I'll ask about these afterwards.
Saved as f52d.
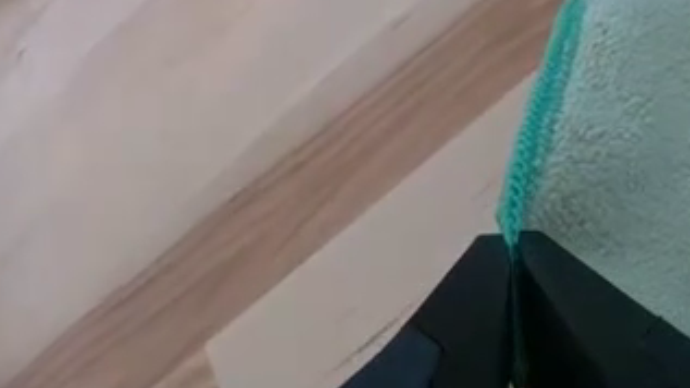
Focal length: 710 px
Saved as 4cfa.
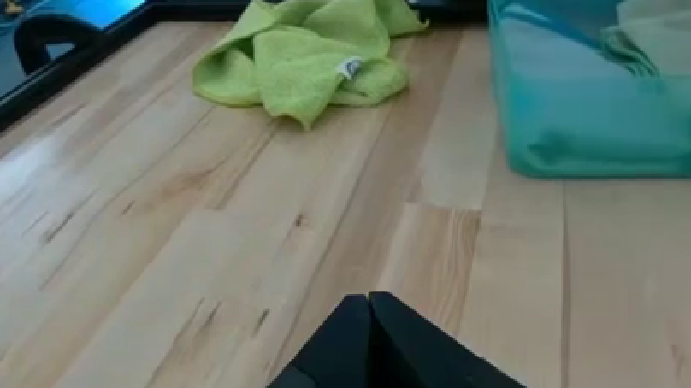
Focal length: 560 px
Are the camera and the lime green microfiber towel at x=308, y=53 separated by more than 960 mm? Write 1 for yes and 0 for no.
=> 0
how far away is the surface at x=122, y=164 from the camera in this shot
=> roughly 400 mm
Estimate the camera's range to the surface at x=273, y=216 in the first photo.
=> roughly 204 mm
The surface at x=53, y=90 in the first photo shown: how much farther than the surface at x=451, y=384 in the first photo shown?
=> roughly 216 mm
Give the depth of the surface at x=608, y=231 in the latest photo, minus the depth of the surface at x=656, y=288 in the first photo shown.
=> 165 mm
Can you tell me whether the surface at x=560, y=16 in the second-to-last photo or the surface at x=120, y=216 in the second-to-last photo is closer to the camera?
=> the surface at x=560, y=16 in the second-to-last photo
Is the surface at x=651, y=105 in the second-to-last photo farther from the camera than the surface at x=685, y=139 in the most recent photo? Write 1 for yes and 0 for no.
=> 0
